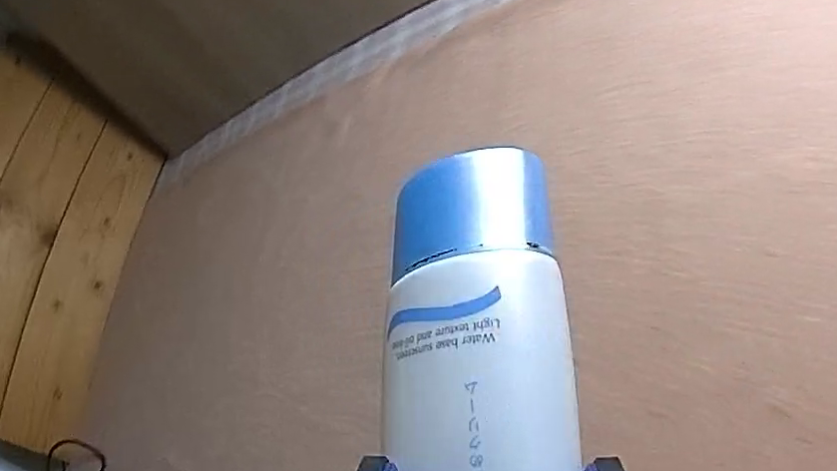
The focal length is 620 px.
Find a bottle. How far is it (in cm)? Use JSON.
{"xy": [482, 409], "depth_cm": 11.5}
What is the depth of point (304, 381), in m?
0.335
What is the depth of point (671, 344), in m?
0.221
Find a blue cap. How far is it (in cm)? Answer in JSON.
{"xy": [465, 203], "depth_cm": 13.2}
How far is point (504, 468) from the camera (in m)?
0.112
